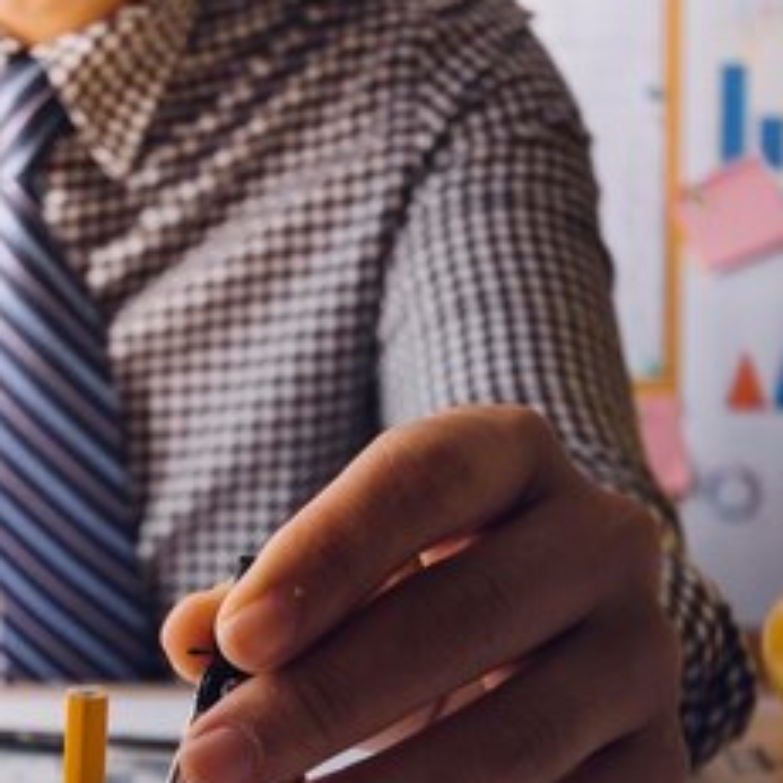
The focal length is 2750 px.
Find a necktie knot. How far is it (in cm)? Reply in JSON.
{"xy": [22, 116], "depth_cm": 107.0}
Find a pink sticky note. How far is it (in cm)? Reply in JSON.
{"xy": [737, 215], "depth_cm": 168.0}
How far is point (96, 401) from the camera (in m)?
1.079
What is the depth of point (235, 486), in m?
1.106
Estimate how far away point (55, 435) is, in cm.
107.7
